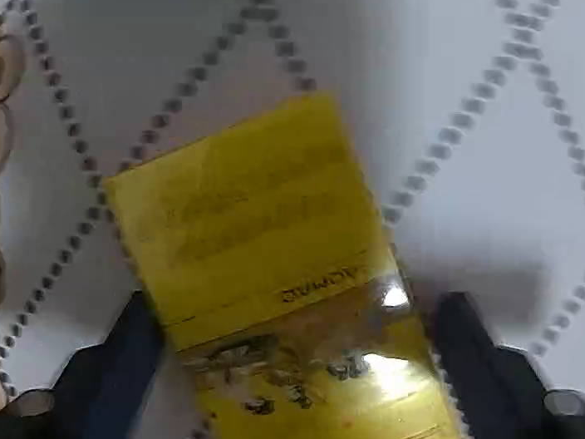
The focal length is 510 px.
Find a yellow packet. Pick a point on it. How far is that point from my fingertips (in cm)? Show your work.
Where the fingertips would meet: pixel (302, 311), depth ≈ 12.9 cm
Yellow packet: pixel (253, 233), depth ≈ 10.4 cm
Ahead = object depth − fingertip depth = 10.4 − 12.9 = -2.5 cm
Right of the fingertips ≈ -1.0 cm
Down from the fingertips ≈ -2.4 cm
Total distance = √(ahead² + right² + down²) = √((-2.5)² + (-1.0)² + (-2.4)²) = 3.6 cm
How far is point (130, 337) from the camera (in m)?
0.097
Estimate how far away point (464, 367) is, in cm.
9.5
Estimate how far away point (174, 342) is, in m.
0.104
